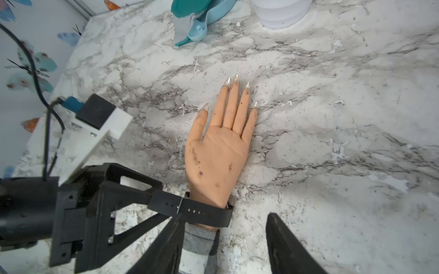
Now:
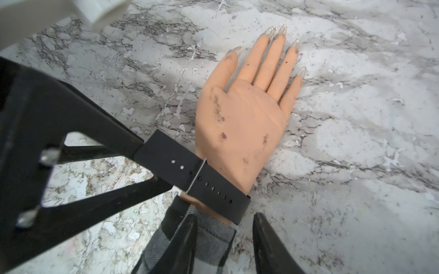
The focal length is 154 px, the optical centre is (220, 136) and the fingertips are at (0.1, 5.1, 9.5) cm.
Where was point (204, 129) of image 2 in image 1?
[188, 171]
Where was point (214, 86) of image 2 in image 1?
[191, 141]
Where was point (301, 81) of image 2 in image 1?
[255, 112]
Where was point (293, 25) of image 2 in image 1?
[248, 64]
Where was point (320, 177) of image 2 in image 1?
[282, 181]
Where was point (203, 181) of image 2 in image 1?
[186, 209]
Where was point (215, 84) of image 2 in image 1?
[192, 139]
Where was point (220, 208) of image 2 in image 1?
[203, 221]
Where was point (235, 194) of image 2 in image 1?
[212, 210]
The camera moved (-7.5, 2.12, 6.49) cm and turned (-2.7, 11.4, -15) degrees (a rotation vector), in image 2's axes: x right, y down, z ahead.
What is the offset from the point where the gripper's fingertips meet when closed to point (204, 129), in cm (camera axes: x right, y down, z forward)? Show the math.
Same point in image 1: (188, 171)
Lens distortion: small
Without the rotation = (188, 171) rotated by (2.7, -11.4, 15) degrees = (147, 151)
Disparity in x = 147 - 204 = -57 px
Pixels from centre = 147 - 220 = -73 px
Depth = (focal length * move right - pixels from centre * move ahead) / disparity = (154 * (-7.5) - (-73) * 6.49) / (-57) = (-1155 - (-473.77)) / (-57) = -681.23 / (-57) = 12.0 cm
Right of the camera = (x - centre x) * depth / focal length = (204 - 220) * 12.0 / 154 = -1.2 cm
Down from the camera = (y - centre y) * depth / focal length = (129 - 136) * 12.0 / 154 = -0.5 cm
Offset = (right, down, depth) - fingertips = (-1.2, -0.5, 12.0) - (0.1, 5.1, 9.5) = (-1.3, -5.6, 2.5) cm
Would the fingertips close on that exact spot? no
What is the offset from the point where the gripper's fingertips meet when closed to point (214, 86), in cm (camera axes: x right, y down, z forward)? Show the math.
Same point in image 1: (191, 141)
Lens distortion: small
Without the rotation = (191, 141) rotated by (2.7, -11.4, 15) degrees = (159, 122)
Disparity in x = 159 - 214 = -55 px
Pixels from centre = 159 - 220 = -61 px
Depth = (focal length * move right - pixels from centre * move ahead) / disparity = (154 * (-7.5) - (-61) * 6.49) / (-55) = (-1155 - (-395.89)) / (-55) = -759.11 / (-55) = 13.8 cm
Right of the camera: about -0.6 cm
Down from the camera: about -4.2 cm
Offset = (right, down, depth) - fingertips = (-0.6, -4.2, 13.8) - (0.1, 5.1, 9.5) = (-0.7, -9.3, 4.3) cm
Would the fingertips close on that exact spot? no
